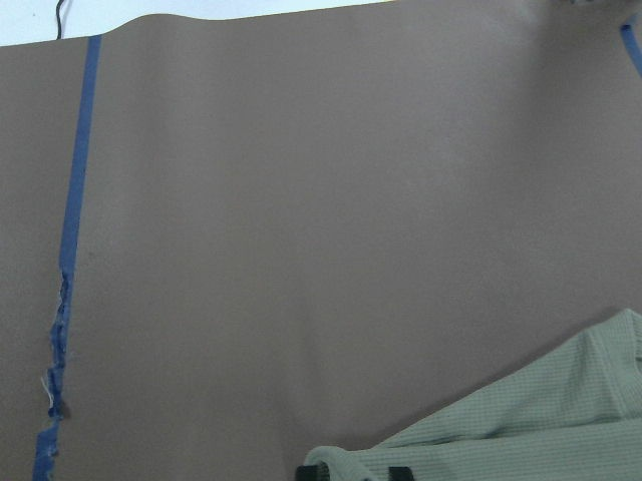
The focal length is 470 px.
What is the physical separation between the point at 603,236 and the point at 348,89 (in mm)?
189

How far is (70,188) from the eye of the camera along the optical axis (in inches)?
11.76

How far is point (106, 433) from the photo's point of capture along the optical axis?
23.2 cm

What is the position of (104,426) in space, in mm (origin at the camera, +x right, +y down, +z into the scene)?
(-109, 92, 234)

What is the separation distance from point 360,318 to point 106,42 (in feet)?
0.950

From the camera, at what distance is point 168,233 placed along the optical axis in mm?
282

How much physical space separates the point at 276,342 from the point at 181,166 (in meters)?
0.134

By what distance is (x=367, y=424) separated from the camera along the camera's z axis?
0.230 m

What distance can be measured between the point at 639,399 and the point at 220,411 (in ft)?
0.688

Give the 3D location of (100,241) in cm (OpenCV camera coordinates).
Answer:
(-13.3, -0.1, 28.1)

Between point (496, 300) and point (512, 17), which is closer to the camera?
point (496, 300)

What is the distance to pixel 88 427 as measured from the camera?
0.768 feet

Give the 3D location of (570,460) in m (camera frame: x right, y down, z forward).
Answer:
(0.117, 0.102, 0.218)

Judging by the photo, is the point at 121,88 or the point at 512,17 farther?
the point at 512,17

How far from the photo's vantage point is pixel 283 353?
9.76 inches

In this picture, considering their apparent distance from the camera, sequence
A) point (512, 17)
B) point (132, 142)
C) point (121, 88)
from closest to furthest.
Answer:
1. point (132, 142)
2. point (121, 88)
3. point (512, 17)

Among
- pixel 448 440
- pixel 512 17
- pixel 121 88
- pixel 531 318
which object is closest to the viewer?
pixel 448 440

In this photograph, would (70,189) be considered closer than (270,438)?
No

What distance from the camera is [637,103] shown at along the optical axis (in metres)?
0.320

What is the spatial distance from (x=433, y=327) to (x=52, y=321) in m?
0.211

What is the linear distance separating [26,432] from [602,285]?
1.033ft

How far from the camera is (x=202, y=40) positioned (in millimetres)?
357

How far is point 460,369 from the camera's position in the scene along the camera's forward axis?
0.241 m
